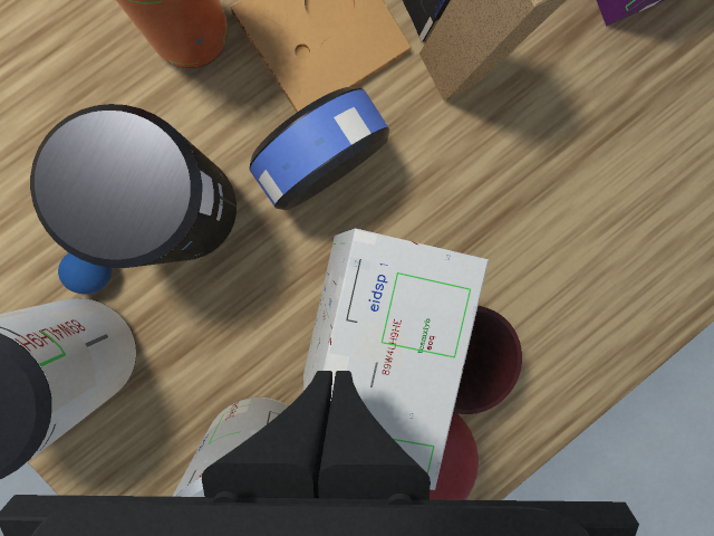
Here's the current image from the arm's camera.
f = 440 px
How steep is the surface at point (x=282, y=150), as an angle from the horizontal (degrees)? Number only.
30

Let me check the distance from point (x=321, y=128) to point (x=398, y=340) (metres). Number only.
0.118

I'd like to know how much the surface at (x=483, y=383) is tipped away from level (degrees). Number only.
87

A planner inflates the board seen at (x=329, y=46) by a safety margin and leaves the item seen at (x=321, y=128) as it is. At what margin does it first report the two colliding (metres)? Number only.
0.014

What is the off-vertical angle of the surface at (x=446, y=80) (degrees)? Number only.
0

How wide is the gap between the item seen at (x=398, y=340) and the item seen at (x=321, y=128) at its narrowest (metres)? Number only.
0.031

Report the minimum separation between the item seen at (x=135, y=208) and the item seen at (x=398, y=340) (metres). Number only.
0.070

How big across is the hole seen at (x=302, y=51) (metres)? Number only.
0.010

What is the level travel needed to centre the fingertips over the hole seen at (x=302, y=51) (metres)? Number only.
0.175

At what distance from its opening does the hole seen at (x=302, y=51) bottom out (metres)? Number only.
0.004

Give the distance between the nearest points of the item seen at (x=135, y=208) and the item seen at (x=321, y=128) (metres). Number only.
0.017

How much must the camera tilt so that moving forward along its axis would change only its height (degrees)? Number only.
7

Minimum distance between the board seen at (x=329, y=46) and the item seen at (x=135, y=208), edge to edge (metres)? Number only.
0.066

